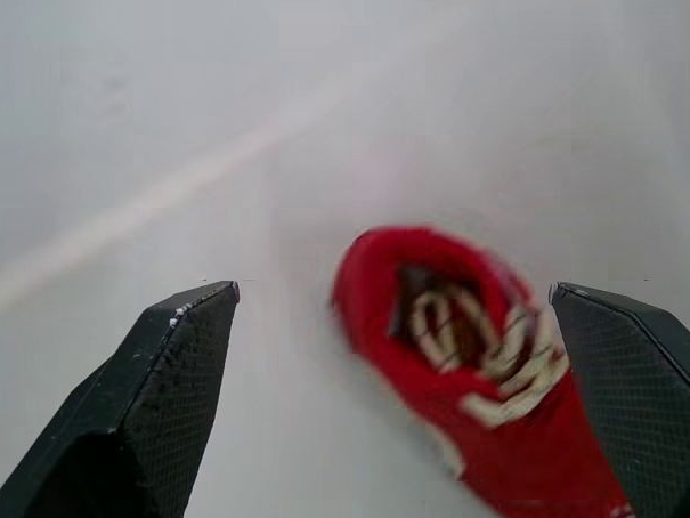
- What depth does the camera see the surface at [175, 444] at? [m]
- About 0.069 m
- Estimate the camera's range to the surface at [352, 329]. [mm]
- About 157 mm
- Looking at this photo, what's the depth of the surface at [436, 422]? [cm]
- About 14.9 cm
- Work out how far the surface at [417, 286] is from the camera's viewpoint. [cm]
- About 17.2 cm
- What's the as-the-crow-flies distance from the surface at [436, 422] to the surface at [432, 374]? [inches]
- About 0.7 in
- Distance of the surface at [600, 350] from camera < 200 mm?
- Yep
